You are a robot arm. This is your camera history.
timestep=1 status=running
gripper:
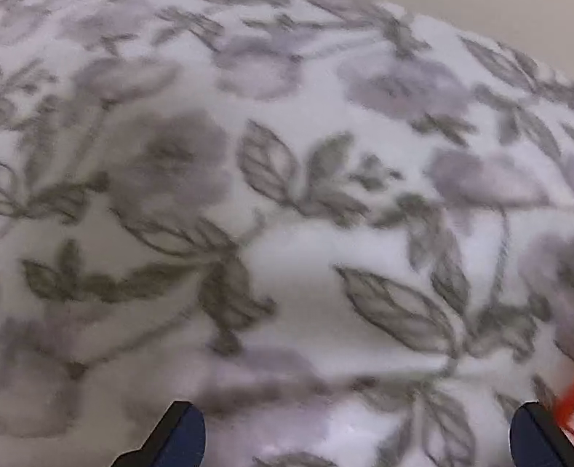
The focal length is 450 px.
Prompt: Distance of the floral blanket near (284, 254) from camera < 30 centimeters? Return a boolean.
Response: true

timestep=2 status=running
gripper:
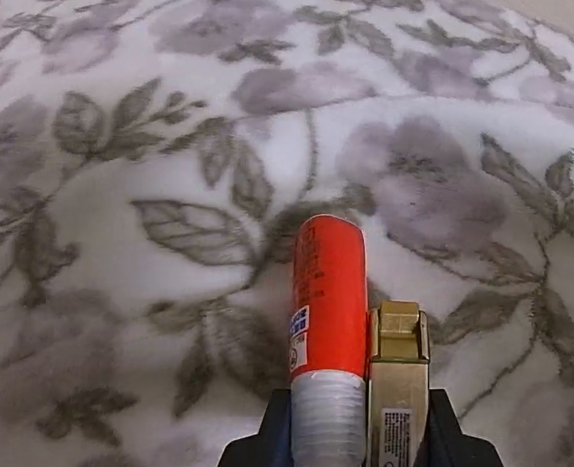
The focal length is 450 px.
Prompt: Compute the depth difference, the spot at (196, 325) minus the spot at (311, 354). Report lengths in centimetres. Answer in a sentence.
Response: The spot at (196, 325) is farther by 3.6 centimeters.

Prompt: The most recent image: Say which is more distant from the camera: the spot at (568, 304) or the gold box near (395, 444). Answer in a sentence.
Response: I'd go with the spot at (568, 304).

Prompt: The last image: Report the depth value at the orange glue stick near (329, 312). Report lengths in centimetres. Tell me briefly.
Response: 11.2 centimeters or so.

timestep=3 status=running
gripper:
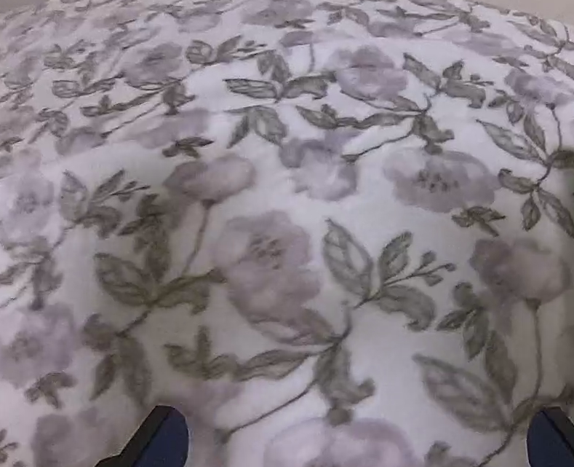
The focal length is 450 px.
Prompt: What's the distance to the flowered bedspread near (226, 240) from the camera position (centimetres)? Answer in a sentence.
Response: It's 27.8 centimeters away.

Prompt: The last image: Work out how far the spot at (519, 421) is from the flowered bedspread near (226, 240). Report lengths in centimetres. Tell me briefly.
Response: Around 20.1 centimeters, point to point.

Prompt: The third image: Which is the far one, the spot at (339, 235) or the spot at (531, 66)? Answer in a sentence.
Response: The spot at (531, 66) is the farther one.

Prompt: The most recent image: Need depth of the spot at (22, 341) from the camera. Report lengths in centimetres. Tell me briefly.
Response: Close to 25.5 centimeters.

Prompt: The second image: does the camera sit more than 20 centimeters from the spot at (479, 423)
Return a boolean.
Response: false

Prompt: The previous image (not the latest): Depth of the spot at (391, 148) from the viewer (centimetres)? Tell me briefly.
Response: 18.3 centimeters from the camera.

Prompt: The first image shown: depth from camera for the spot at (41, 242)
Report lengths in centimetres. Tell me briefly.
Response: Maybe 18.3 centimeters.

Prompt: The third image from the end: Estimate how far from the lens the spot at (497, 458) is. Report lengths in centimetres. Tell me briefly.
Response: About 14.0 centimeters.

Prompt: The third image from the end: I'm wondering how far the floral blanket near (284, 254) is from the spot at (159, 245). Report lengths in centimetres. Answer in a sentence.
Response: The distance is about 5.3 centimeters.

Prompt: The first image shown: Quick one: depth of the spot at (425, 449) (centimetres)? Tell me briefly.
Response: About 14.2 centimeters from the camera.

